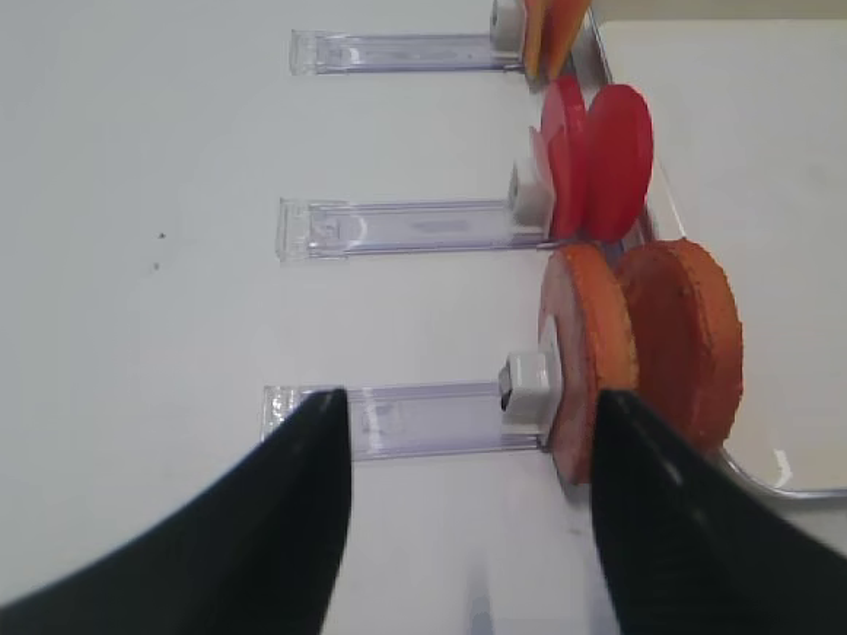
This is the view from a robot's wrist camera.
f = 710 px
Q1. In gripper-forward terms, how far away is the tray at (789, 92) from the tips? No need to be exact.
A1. 378 mm.

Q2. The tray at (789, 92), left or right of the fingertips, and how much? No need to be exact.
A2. Right by 216 mm.

